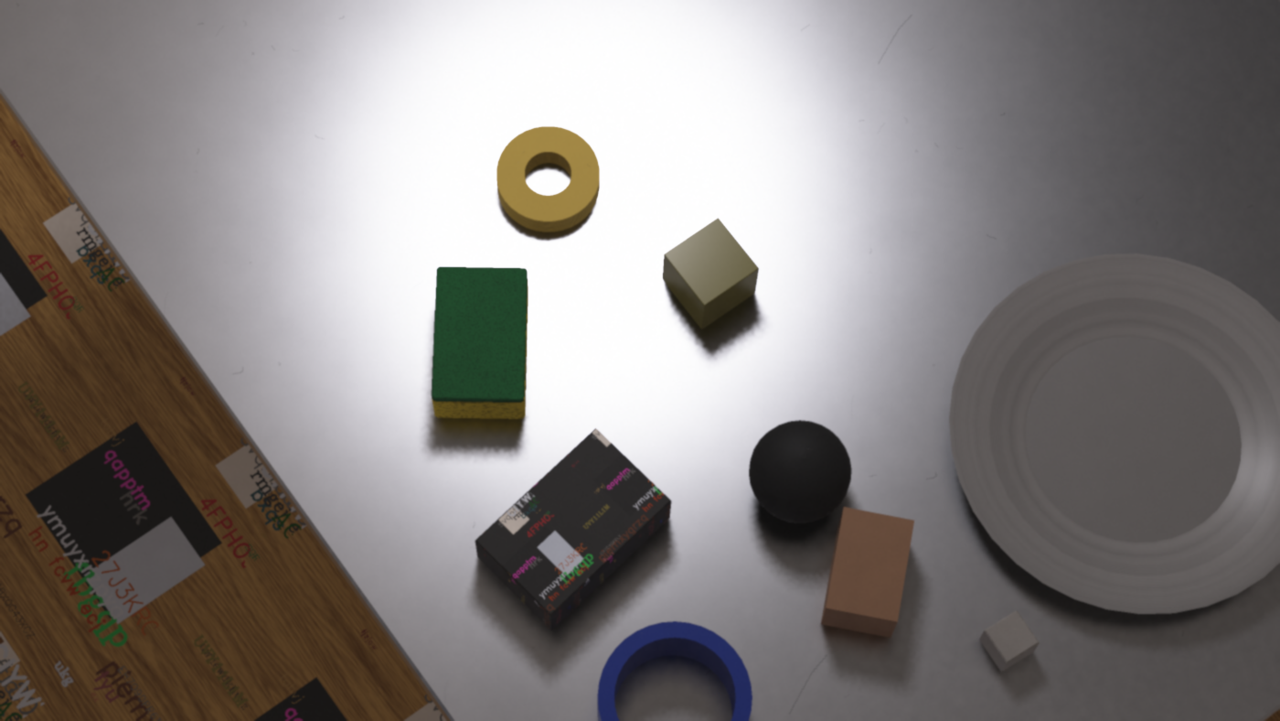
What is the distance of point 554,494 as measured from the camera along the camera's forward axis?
173.0 centimetres

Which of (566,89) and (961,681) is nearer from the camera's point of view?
(961,681)

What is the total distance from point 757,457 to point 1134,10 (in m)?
0.446

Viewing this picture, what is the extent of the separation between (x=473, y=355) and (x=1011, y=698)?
414 millimetres

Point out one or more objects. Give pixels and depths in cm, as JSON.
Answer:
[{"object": "sponge", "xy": [480, 342], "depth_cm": 176.5}, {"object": "box", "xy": [573, 529], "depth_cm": 172.2}]

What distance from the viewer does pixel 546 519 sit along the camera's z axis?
5.657ft

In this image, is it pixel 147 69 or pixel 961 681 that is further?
pixel 147 69

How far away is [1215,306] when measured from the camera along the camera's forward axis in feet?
5.930

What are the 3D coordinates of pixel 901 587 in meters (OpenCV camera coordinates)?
(0.166, 0.145, 1.711)

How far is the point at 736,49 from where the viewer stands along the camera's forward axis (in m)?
1.885

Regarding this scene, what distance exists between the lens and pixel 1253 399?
179.4 centimetres

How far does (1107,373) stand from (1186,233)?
0.394ft

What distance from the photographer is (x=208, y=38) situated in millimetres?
1881

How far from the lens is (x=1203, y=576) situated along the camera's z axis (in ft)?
5.722

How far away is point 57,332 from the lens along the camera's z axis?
2527 mm

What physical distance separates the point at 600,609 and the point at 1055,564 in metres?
0.297

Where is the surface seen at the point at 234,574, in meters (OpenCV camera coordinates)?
(-0.370, 0.195, 2.451)
